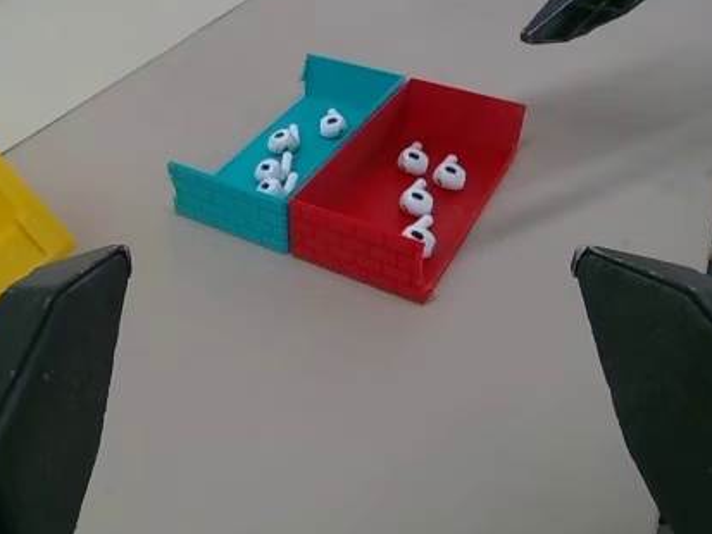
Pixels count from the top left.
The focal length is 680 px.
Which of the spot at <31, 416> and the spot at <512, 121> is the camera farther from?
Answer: spot at <512, 121>
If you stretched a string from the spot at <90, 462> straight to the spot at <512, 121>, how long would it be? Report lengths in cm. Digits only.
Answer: 33.3
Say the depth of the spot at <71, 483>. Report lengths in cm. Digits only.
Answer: 7.4
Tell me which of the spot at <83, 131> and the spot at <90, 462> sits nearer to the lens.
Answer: spot at <90, 462>
